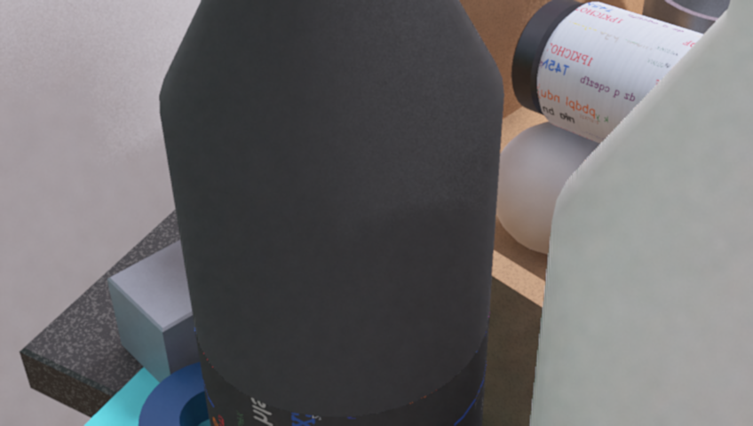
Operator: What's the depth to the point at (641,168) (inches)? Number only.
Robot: 9.0
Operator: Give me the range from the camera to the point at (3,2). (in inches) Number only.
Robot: 32.9
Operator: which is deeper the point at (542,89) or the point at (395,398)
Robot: point at (542,89)
